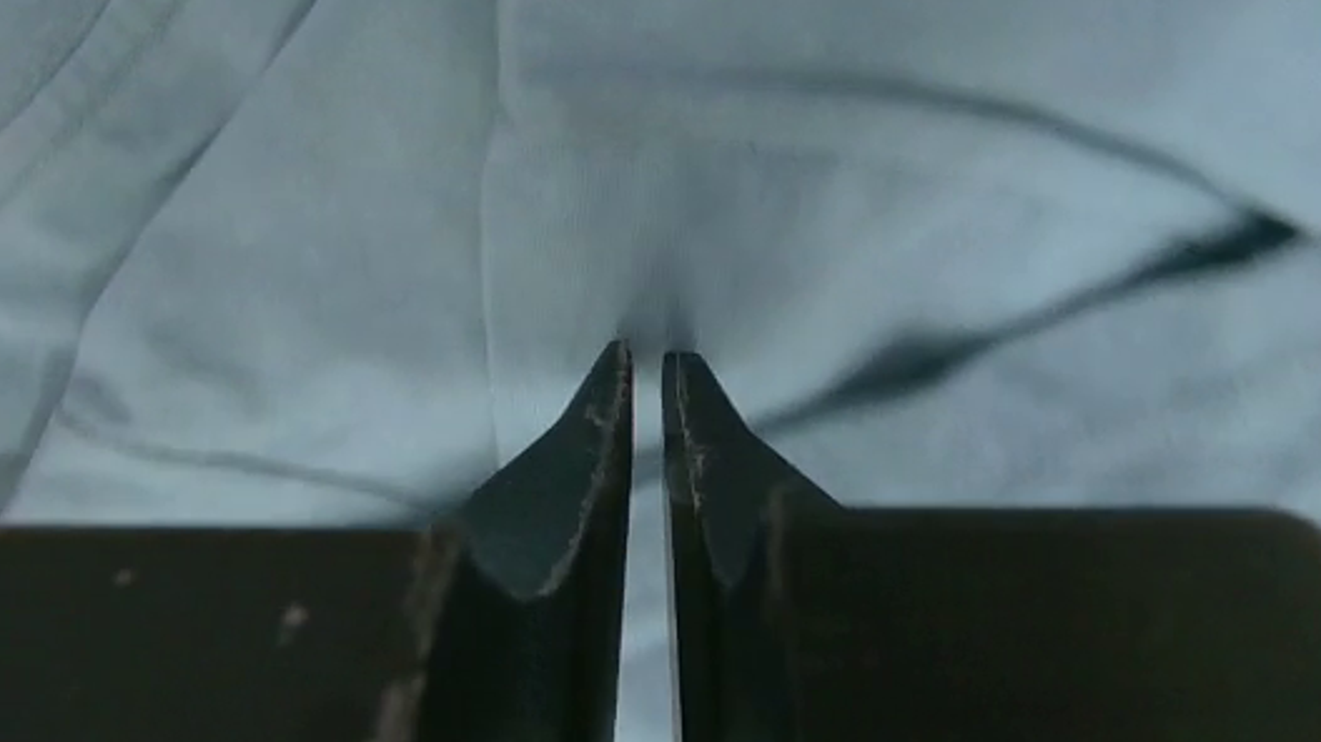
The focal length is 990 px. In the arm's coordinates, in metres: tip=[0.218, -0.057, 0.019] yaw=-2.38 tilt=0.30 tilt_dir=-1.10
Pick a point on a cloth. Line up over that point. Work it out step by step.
Cloth: pixel (948, 36)
Going straight down, the gripper lands at: (646, 328)
Error right in the image ≈ 0.041 m
Error up in the image ≈ 0.049 m
Image right, in the arm's axes = (cos(yaw), sin(yaw)) = (cos(-2.38), sin(-2.38)) = (-0.724, -0.690)
Image up, in the arm's axes = (-sin(yaw), cos(yaw)) = (0.690, -0.724)
Move = error right × image right + error up × image up = 0.041 × (-0.724, -0.690) + 0.049 × (0.690, -0.724) = (0.004, -0.064) m
Target = tip + move = (0.218, -0.057) + (0.004, -0.064) = (0.222, -0.121) m
Length of the move = √(0.004² + (-0.064)²) = 0.064 m
Lined up before the move (within 0.02 m)? 0.064 ≥ 0.02, so no
